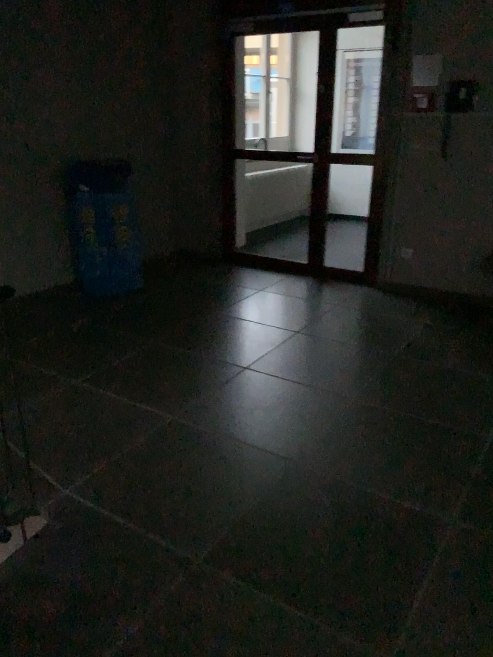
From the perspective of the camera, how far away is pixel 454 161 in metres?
4.13

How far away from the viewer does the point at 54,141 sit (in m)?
4.26

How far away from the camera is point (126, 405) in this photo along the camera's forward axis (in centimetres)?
287

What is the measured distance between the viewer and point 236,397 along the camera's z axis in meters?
2.95

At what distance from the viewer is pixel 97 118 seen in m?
4.57

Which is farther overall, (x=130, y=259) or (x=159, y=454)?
(x=130, y=259)

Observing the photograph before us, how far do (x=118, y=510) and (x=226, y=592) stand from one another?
0.59 metres

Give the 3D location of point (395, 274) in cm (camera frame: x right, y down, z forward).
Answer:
(129, -40, 470)

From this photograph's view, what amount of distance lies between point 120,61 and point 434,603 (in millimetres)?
4623

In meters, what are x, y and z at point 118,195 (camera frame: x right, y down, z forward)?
(-0.98, -0.97, 4.23)

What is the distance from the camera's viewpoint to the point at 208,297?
14.8 feet

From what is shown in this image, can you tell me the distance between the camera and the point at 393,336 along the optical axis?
12.3 ft

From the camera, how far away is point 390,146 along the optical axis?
4.43 m

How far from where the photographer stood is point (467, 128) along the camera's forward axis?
402 cm

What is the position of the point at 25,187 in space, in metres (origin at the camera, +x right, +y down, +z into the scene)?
(-1.66, -1.01, 4.14)

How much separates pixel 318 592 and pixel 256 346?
77.2 inches

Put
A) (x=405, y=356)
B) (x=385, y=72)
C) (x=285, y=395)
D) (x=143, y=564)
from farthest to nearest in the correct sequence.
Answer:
(x=385, y=72)
(x=405, y=356)
(x=285, y=395)
(x=143, y=564)

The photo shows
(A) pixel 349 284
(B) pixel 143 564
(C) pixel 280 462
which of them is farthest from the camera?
(A) pixel 349 284

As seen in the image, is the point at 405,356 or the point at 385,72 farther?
the point at 385,72

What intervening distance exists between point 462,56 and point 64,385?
3.50m

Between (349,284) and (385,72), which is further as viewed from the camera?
(349,284)

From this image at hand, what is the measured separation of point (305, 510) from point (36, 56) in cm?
372

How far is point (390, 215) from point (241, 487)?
10.1 feet
